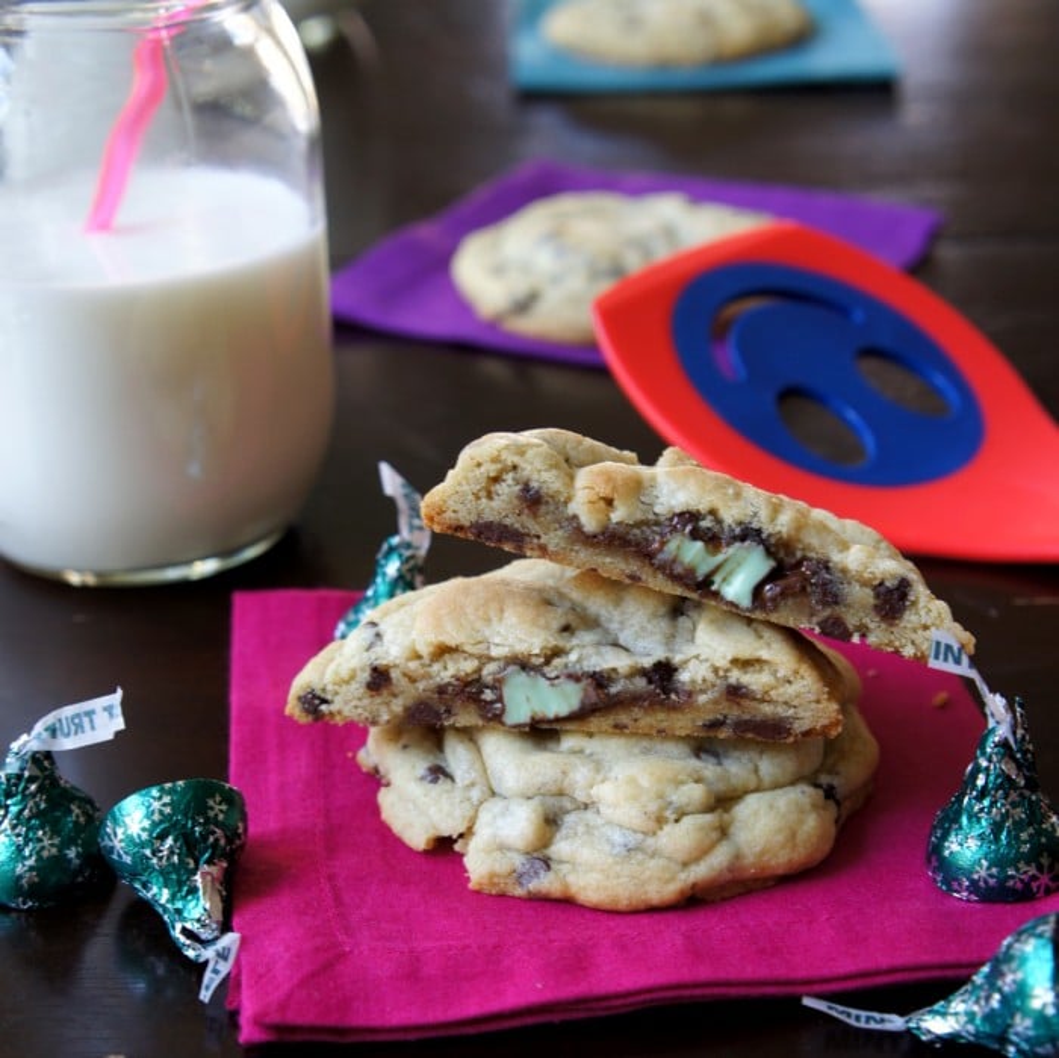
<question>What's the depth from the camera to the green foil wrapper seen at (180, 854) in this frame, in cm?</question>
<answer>37.2 cm</answer>
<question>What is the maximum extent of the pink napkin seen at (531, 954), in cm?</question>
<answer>12.3 cm</answer>
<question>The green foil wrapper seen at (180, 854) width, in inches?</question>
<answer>0.8 in</answer>
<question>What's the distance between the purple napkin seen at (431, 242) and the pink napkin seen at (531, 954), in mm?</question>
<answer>317 mm</answer>
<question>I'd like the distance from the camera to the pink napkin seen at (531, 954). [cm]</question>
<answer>36.5 cm</answer>
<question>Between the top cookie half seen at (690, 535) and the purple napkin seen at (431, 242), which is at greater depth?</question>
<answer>the purple napkin</answer>
